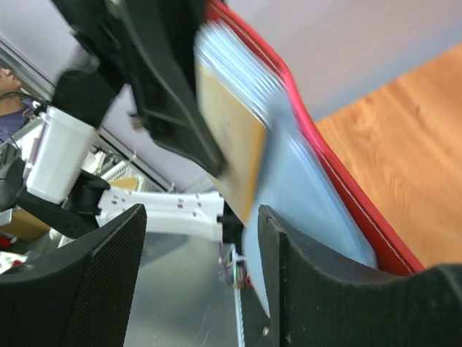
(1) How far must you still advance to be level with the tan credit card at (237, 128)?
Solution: 3.0cm.
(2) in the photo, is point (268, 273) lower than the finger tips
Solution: Yes.
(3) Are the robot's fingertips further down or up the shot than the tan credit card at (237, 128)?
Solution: The robot's fingertips are further down in the shot.
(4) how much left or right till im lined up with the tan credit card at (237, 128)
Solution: Roughly 1.7cm right.
